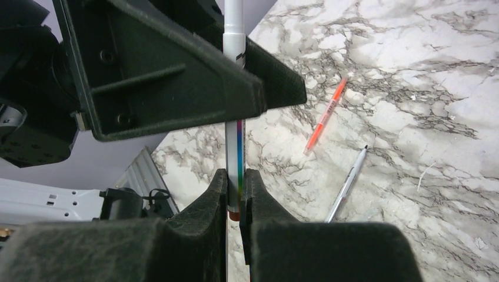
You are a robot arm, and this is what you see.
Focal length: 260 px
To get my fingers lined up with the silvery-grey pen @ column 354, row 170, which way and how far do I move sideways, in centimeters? Roughly 14.8 centimeters to the right for the silvery-grey pen @ column 354, row 170.
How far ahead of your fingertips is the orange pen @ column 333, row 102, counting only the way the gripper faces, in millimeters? I'd say 233 millimeters.
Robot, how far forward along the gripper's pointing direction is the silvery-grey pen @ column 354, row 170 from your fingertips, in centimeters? About 10.9 centimeters.
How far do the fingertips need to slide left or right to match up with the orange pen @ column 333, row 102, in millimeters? It's 143 millimeters to the right.
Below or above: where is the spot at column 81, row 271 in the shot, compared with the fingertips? In the shot, the spot at column 81, row 271 is below the fingertips.
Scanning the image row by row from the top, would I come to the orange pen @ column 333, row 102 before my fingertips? Yes.
